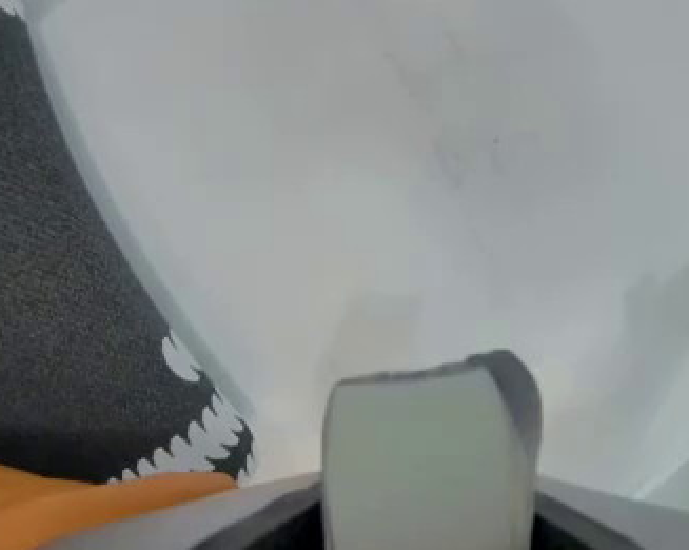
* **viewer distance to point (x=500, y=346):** 225 mm
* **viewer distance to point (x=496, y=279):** 213 mm
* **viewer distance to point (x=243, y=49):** 185 mm
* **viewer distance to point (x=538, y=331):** 222 mm
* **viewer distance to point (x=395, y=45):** 182 mm
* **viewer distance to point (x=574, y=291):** 213 mm
